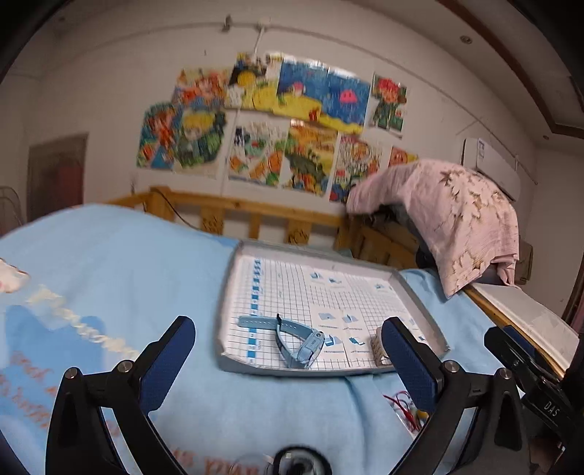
Judging by eye, the spot at (371,368) is 23 centimetres from the camera.
Of the shallow grey tray at (228,278) and the light blue wristwatch at (292,338), the more distant from the viewpoint is the shallow grey tray.
Out of the spot at (235,180) and the spot at (183,308), closest to the camera is the spot at (183,308).
From the viewpoint of this photo, the spot at (275,411) is 19 centimetres away.
The direct distance between the light blue wristwatch at (292,338) and the spot at (476,241) works out to 50 centimetres.
The camera's distance to the spot at (324,248) comes out to 121 centimetres.
Along the camera's viewing axis, the spot at (476,241) is 42 centimetres out.
